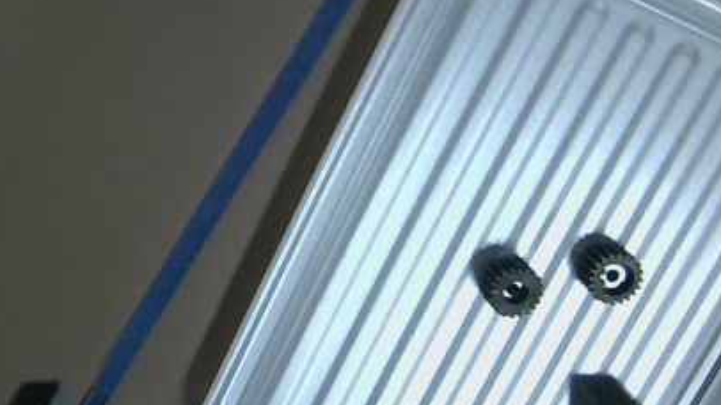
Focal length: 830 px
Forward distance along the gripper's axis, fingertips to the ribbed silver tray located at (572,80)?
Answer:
148 mm
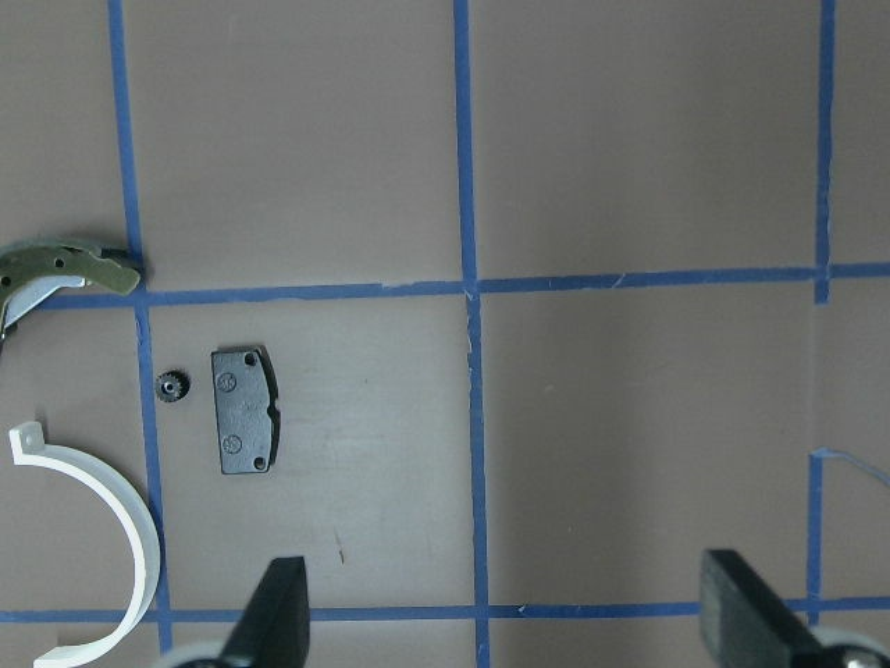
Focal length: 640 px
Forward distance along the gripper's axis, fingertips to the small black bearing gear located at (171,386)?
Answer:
304 mm
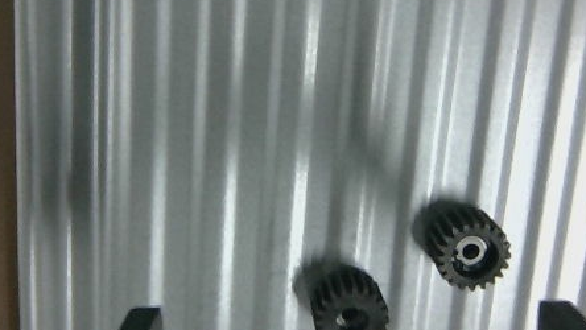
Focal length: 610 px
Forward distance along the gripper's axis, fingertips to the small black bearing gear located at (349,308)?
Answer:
17 mm
